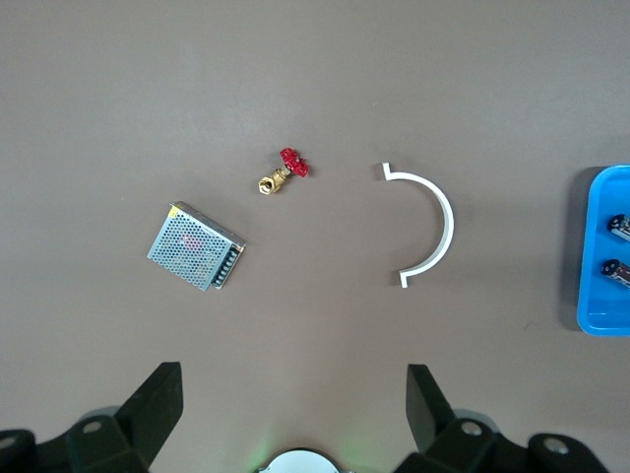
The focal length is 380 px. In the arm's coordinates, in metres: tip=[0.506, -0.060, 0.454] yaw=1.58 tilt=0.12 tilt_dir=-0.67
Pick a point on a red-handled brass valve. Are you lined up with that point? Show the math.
Red-handled brass valve: at (296, 165)
Going straight down, the gripper lands at: (333, 227)
Offset right in the picture: about -0.050 m
Offset up in the picture: about 0.100 m
Picture right, in the arm's axes = (cos(yaw), sin(yaw)) = (cos(1.58), sin(1.58)) = (-0.009, 1.000)
Picture up, in the arm's axes = (-sin(yaw), cos(yaw)) = (-1.000, -0.009)
Move = offset right * picture right + offset up * picture up = -0.050 * (-0.009, 1.000) + 0.100 * (-1.000, -0.009) = (-0.100, -0.051) m
New position = tip + move = (0.506, -0.060) + (-0.100, -0.051) = (0.406, -0.111) m
Distance to move = sqrt((-0.100)^2 + (-0.051)^2) = 0.112 m
Lined up (within 0.02 m)? 0.112 >= 0.02, so no
